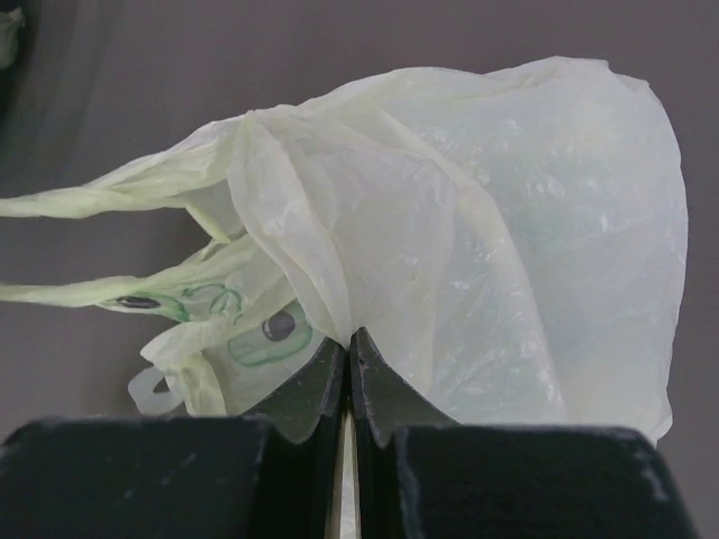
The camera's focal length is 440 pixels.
(1) How far is the bag at pixel <495, 225> from where the picture was taken, in cm? Digits only.
Solution: 27.1
(2) What is the Euclidean distance between the point at <511, 213> and the point at <205, 381>, in cm? Digits only.
Solution: 23.1
(3) How far from the camera would you say the point at <556, 109> is, in cm? Digits only.
Solution: 27.8
